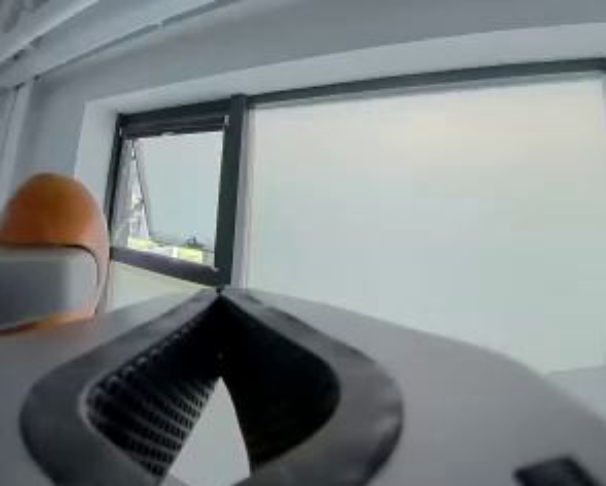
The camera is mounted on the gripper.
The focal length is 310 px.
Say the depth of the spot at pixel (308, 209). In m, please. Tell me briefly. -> Around 1.37 meters.
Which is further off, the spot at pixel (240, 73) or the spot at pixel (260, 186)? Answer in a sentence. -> It's the spot at pixel (260, 186).
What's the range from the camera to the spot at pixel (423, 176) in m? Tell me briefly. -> 1.22 meters from the camera.
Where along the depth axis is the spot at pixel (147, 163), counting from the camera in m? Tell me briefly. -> 1.73 meters, roughly.
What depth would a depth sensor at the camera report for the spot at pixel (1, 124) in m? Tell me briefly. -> About 1.54 meters.
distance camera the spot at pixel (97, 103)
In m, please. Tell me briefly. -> Maybe 1.37 meters.
